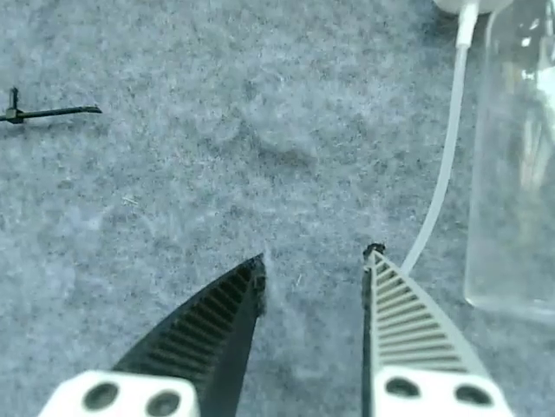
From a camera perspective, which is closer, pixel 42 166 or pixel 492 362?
pixel 492 362

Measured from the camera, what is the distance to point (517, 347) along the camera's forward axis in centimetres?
12.1

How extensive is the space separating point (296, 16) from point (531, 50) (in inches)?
3.07

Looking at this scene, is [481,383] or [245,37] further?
[245,37]

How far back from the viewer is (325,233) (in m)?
0.131

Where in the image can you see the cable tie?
[43, 112]

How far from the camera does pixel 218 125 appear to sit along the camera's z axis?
138 millimetres

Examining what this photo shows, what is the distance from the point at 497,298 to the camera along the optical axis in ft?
0.402

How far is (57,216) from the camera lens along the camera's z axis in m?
0.144

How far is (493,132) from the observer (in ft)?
0.414

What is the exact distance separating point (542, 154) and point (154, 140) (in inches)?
5.07

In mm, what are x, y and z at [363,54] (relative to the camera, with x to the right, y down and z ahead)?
(30, -52, 133)

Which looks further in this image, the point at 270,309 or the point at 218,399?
the point at 270,309

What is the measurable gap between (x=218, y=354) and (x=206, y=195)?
0.060 metres

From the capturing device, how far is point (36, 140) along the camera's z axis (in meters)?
0.148

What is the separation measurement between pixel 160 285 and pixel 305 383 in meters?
0.059

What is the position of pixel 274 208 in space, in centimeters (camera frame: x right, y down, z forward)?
(-0.1, 0.0, 13.3)

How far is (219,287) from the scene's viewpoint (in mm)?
112
